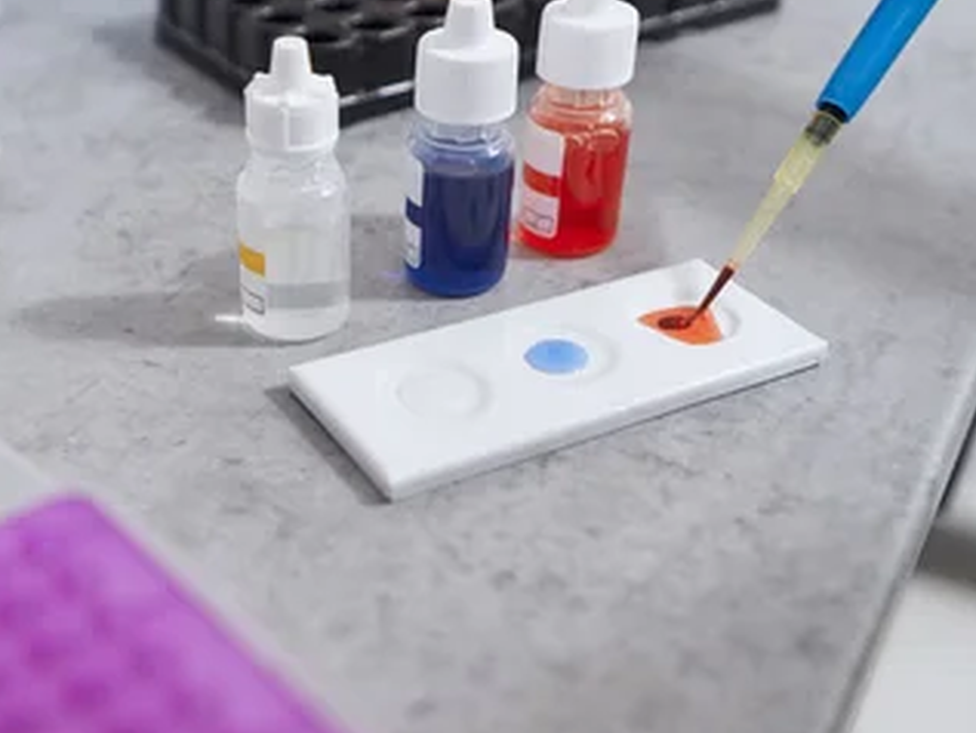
what is distance of the white lab instrument at (543, 380) to the camera
Report lengths in millimeters.
Answer:
It's 403 millimeters away.
Quick one: depth of the dropper bottle with white cap at (294, 204) (millimeters)?
Answer:
It's about 415 millimeters away.
What's the depth of the dropper bottle with blue liquid at (460, 152) in this frame (millimeters)?
Answer:
Roughly 420 millimeters.
How far do you reckon the white lab instrument at (543, 380) is from the dropper bottle with white cap at (294, 204) (millimeters)?
Answer:
Just about 63 millimeters.
If I'm looking through this camera, how far away is point (121, 435) (millimeters)?
Answer:
I'd estimate 399 millimeters.
From the camera's point of view, is the white dropper cap at (466, 66) more than 900 millimeters away? Yes or no?
Answer:
No.
Would point (731, 401) be more than 1000 millimeters from the camera in this shot? Yes or no?
Answer:
No.
